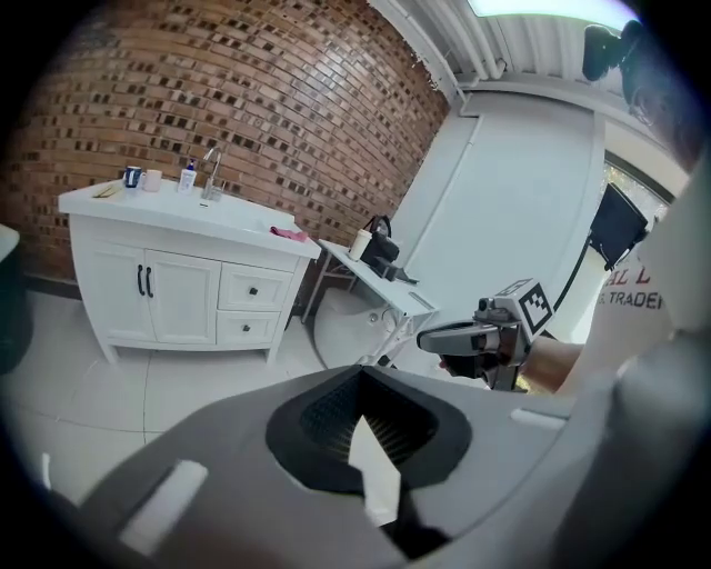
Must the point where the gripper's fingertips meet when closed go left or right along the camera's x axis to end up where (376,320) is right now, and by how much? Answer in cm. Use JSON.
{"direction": "right", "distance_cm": 9.4}

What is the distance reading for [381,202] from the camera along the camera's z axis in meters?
1.42

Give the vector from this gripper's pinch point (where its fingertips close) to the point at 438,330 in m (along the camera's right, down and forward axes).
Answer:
(0.105, 0.015, 0.107)

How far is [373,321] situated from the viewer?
0.90 metres

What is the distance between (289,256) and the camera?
2.221 feet

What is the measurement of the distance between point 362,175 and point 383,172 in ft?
0.73

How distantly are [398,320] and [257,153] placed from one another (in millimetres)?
1251

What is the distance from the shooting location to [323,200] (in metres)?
1.12

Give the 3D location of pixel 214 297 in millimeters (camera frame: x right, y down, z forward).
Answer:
(-580, 62, 561)

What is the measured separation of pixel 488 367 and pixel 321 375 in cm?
23.4

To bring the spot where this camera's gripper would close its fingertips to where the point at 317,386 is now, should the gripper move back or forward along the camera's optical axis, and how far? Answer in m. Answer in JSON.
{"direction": "back", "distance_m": 0.032}

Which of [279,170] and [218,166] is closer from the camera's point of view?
[218,166]

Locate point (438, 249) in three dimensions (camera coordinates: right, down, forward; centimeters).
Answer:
(62.6, -25.3, 121.6)

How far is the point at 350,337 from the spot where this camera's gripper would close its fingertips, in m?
0.91

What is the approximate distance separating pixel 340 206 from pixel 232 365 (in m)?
1.29

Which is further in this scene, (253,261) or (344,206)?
(344,206)

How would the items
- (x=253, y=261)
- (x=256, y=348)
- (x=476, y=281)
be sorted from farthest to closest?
1. (x=476, y=281)
2. (x=256, y=348)
3. (x=253, y=261)

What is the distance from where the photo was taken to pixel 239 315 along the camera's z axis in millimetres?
664

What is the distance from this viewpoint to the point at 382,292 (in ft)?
2.46

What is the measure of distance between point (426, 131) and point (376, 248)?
1.37 metres

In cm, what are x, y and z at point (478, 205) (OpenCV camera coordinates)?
(89.2, -57.0, 101.9)

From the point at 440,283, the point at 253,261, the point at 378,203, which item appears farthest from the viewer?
the point at 378,203

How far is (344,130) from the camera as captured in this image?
2.954 ft

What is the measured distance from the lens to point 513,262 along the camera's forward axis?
824mm

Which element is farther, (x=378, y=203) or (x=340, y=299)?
(x=378, y=203)

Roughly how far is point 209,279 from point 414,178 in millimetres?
1786

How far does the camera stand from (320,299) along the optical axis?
146.4 centimetres
